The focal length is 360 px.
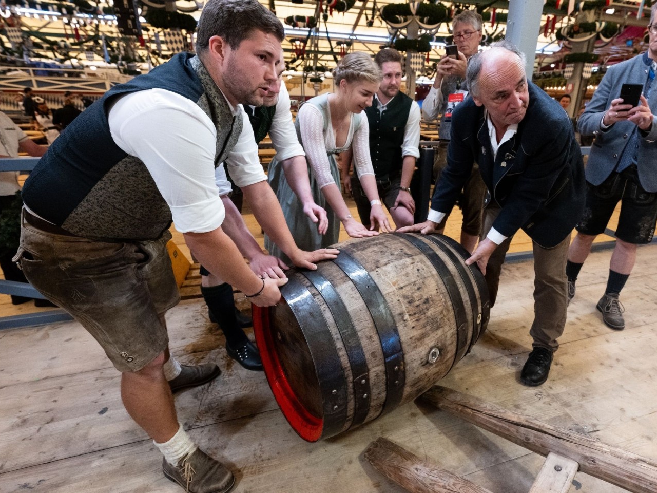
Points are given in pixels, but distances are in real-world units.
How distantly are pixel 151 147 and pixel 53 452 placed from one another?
1531 millimetres

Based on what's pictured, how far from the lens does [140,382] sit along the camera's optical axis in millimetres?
1257

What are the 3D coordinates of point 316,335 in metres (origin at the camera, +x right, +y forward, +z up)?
(-0.04, 1.17, -0.29)

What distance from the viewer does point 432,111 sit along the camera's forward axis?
2607 millimetres

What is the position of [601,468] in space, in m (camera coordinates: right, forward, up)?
(0.91, 1.19, -0.74)

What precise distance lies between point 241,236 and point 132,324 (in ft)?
1.65

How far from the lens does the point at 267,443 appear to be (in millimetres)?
1583

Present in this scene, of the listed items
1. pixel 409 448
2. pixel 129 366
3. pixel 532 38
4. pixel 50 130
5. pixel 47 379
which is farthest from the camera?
pixel 50 130

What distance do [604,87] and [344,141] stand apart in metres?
1.60

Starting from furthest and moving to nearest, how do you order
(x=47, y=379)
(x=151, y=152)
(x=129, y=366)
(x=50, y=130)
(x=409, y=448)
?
(x=50, y=130) → (x=47, y=379) → (x=409, y=448) → (x=129, y=366) → (x=151, y=152)

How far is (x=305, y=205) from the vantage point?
175cm

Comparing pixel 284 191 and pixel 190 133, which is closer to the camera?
pixel 190 133

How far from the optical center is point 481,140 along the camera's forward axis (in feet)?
5.42

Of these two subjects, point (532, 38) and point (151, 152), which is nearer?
point (151, 152)

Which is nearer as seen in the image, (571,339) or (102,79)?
(571,339)

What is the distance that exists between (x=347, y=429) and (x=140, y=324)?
2.69 feet

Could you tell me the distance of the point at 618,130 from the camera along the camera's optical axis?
6.88ft

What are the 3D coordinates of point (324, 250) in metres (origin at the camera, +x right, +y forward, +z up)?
(-0.02, 1.46, -0.02)

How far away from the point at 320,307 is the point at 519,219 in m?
1.01

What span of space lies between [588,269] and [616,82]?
5.35 ft

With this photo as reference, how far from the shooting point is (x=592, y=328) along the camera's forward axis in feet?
7.57

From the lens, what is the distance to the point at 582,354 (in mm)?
2082

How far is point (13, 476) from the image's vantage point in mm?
1447
